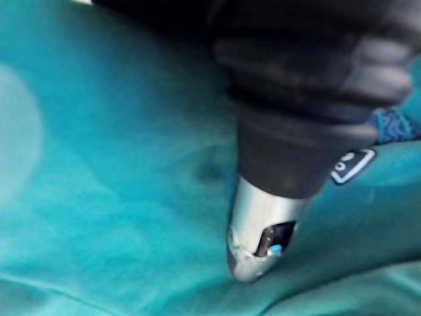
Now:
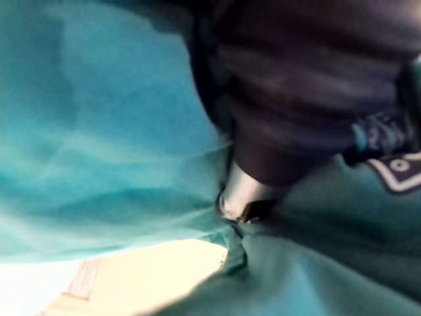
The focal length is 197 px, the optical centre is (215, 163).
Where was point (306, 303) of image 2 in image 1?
out of view
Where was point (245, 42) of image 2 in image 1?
on the gripper
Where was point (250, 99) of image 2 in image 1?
on the gripper
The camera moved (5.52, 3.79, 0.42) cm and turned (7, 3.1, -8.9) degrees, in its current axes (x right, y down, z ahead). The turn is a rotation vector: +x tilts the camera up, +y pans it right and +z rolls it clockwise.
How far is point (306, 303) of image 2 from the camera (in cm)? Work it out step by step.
Match in image 1: out of view, so can't triangulate
Depth by eye: about 6.2 cm
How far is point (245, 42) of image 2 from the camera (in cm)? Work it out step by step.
Match in image 1: it moves with the camera, so can't triangulate
Depth by eye: about 5.8 cm
